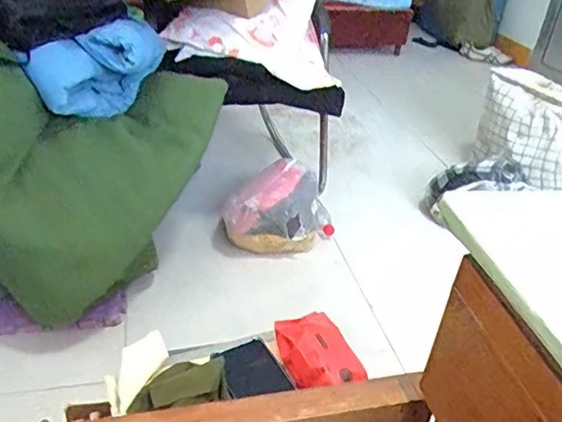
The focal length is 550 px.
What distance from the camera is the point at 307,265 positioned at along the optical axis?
60.00 inches

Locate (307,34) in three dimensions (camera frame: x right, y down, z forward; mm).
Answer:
(77, -518, 1629)

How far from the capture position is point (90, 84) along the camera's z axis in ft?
4.369

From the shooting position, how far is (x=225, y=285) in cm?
143.8

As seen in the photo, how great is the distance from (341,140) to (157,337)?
5.513 feet

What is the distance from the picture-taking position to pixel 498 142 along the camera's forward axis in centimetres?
193.0

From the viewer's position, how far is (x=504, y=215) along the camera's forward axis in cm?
36.6

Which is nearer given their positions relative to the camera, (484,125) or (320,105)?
(320,105)

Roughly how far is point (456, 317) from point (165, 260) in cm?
110.5

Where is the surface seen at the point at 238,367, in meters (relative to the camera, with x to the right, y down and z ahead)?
(-0.058, 0.211, 0.744)

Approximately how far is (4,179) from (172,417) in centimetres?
98.9

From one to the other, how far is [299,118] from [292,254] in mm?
1020

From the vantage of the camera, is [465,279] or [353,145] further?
[353,145]

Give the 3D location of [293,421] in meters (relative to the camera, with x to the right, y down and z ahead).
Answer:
(0.010, 0.177, 0.465)

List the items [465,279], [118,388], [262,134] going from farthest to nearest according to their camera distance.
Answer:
[262,134] > [118,388] > [465,279]

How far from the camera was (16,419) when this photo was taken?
3.693 ft

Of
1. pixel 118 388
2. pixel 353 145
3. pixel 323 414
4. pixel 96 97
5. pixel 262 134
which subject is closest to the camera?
pixel 323 414

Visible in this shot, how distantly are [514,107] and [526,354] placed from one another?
1.742 m

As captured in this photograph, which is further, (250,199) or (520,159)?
(520,159)

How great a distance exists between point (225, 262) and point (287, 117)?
3.454ft

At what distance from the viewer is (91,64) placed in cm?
127.5

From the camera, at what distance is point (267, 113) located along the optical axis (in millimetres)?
2199

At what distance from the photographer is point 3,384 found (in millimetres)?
1118
